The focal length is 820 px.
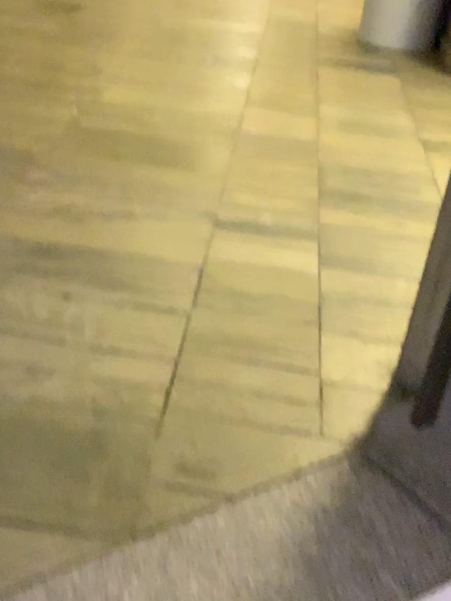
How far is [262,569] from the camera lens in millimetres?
1257

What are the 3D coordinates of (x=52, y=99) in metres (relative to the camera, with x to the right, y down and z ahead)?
(-0.69, -0.80, 3.25)

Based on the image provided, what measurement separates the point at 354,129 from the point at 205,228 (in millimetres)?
1286

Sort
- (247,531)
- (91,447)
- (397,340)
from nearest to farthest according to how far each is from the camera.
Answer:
(247,531)
(91,447)
(397,340)

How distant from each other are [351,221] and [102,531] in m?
1.49

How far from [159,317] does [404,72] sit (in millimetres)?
3035

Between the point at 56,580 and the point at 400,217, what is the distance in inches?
69.0

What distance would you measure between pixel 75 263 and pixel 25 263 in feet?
0.40

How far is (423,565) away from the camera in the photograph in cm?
131

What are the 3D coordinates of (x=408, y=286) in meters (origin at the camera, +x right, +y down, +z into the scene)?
(0.48, -0.04, 2.20)

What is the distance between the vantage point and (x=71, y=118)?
121 inches

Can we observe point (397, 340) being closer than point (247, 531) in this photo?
No

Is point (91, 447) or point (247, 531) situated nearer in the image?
point (247, 531)

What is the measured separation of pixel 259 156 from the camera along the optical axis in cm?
295

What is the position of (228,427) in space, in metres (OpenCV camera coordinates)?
(0.01, 0.24, 1.55)

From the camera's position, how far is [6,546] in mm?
1224

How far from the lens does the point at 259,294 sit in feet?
6.69

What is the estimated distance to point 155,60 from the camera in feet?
13.1

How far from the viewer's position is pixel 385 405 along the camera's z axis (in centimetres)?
162

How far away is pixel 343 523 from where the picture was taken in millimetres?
1366

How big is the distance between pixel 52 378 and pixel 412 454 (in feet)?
2.29

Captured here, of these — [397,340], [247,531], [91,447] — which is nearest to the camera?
[247,531]
